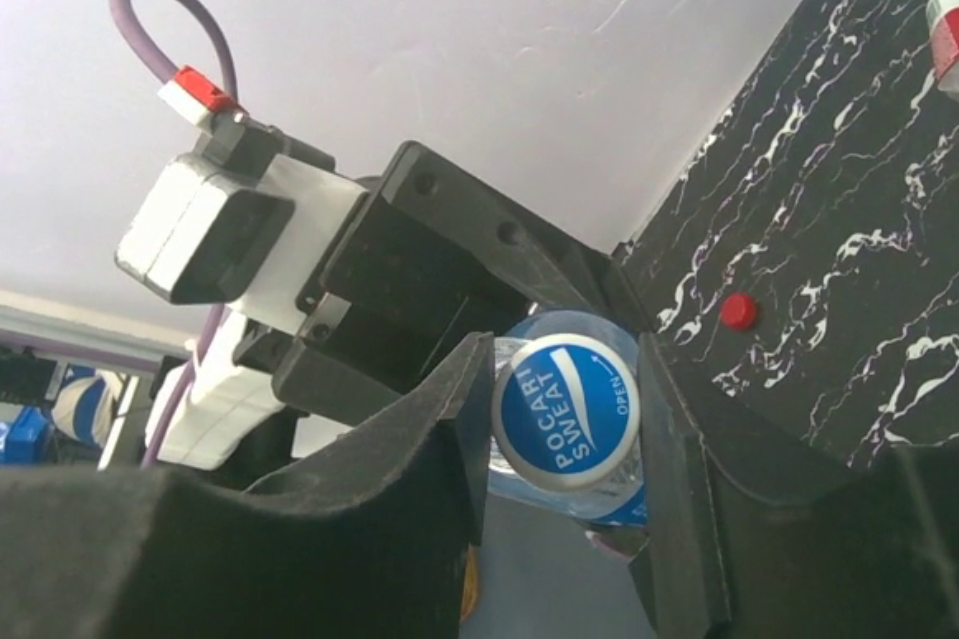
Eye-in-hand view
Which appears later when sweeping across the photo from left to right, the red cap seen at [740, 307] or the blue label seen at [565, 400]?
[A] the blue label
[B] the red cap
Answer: B
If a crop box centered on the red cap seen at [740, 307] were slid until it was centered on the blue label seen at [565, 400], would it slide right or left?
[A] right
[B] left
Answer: B
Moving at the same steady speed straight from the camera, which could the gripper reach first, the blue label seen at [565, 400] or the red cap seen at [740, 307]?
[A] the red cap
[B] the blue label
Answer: B
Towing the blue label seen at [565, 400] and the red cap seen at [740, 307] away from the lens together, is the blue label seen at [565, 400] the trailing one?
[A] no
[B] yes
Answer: B
